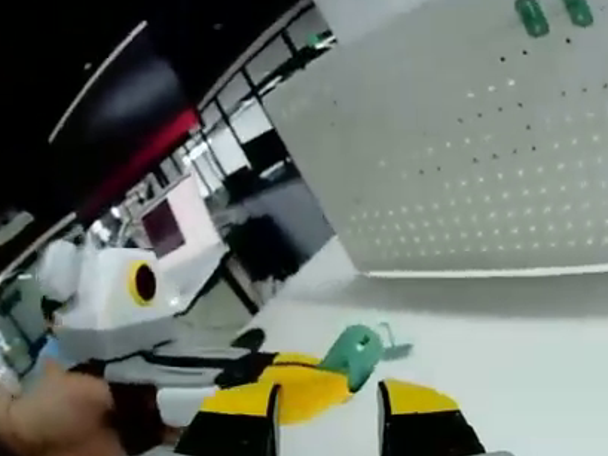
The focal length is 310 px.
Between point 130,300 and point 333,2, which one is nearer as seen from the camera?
point 130,300

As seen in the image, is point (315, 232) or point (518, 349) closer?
point (518, 349)

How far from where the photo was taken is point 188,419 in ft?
0.39

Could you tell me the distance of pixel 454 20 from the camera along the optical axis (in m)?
0.25

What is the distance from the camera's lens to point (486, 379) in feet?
0.87

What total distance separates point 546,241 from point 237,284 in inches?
36.31

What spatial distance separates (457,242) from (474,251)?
29 mm

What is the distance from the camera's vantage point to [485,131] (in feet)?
0.98

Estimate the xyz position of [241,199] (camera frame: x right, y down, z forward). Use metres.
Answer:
(-0.606, -0.273, 3.008)

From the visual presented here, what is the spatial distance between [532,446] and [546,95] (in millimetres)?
336

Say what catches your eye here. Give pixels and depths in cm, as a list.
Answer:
- green hook (356,352): 14.7 cm
- white pegboard (562,134): 23.4 cm

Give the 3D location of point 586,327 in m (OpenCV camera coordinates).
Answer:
(0.304, 0.108, 0.225)

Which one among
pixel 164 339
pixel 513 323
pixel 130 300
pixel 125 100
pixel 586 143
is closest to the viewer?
pixel 130 300

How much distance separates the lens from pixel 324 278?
2.206 ft

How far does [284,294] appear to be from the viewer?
27.76 inches

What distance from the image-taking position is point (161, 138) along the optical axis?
70.9 cm

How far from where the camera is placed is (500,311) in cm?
33.3

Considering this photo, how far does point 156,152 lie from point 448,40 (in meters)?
0.70
